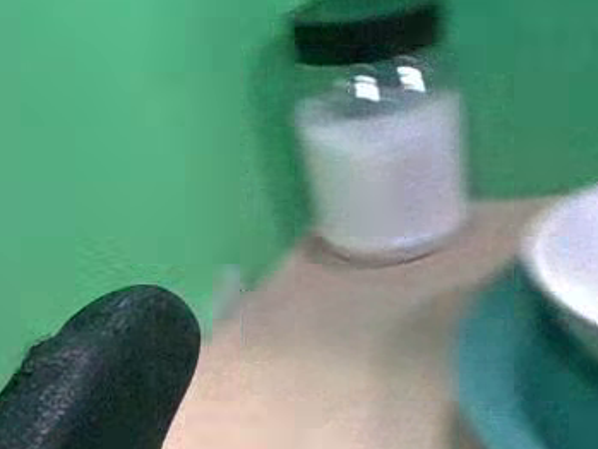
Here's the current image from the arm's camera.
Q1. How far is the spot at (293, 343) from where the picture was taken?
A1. 40.2cm.

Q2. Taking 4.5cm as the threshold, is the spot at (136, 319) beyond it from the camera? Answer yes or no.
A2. Yes.

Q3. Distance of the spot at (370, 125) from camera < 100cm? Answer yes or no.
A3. Yes.

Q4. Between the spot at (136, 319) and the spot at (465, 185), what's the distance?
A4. 44.5cm.

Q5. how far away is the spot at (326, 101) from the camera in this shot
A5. 45.4cm.

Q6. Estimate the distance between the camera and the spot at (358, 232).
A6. 44.7cm.

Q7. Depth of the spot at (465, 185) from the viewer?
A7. 50.6cm.

